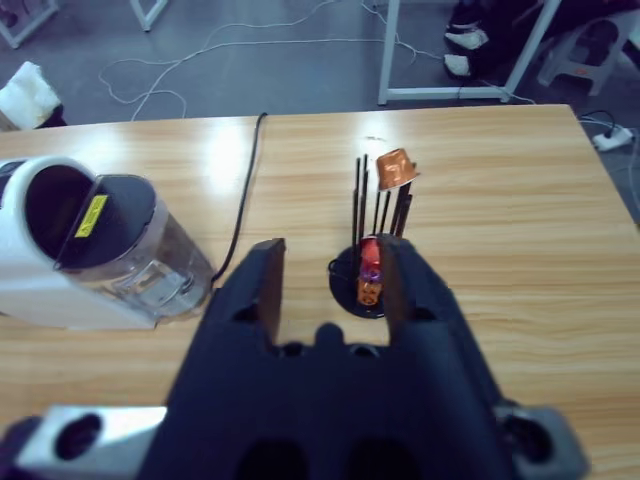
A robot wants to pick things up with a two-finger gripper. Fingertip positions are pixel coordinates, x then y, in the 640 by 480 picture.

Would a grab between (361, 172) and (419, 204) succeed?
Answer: Yes

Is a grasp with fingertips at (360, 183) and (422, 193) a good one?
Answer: Yes

